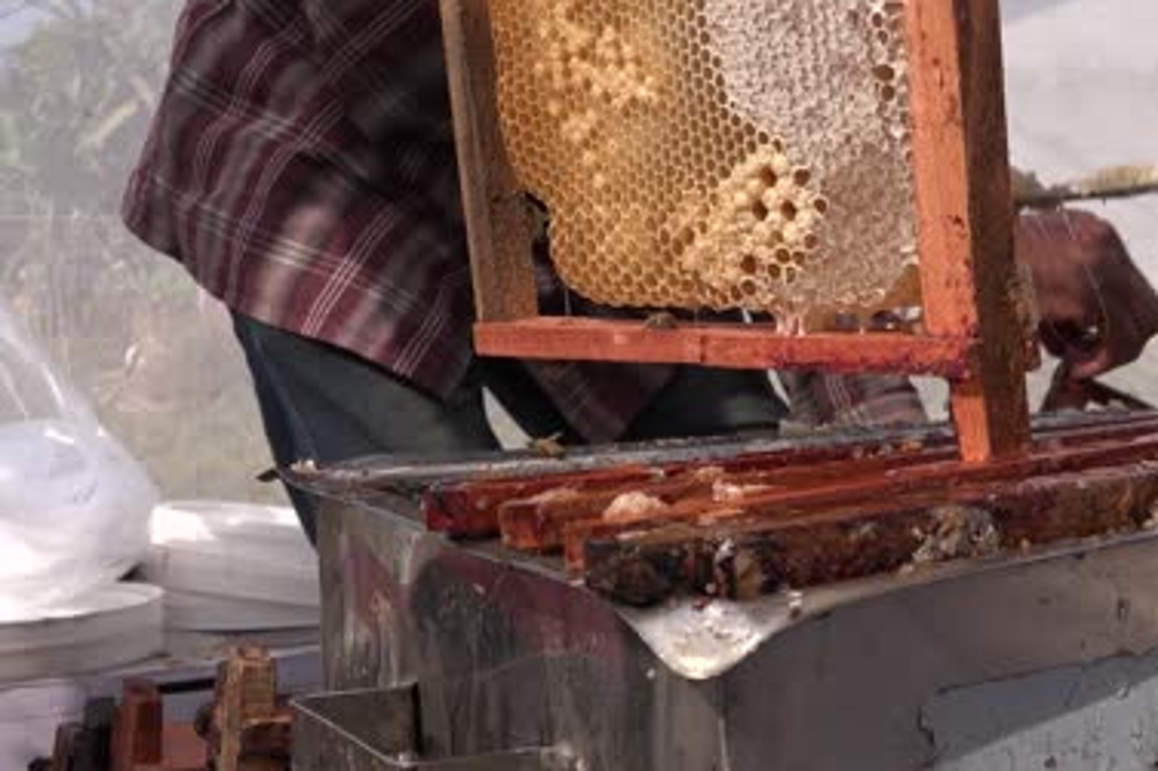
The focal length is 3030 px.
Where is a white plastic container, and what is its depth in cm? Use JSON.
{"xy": [231, 566], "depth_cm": 219.0}
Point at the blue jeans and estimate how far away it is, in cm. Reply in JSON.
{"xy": [453, 425], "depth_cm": 177.3}
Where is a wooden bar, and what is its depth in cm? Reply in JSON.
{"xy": [726, 348], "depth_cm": 143.1}
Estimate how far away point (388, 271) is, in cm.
177.1
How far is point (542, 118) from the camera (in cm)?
151.8
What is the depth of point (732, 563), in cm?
125.5
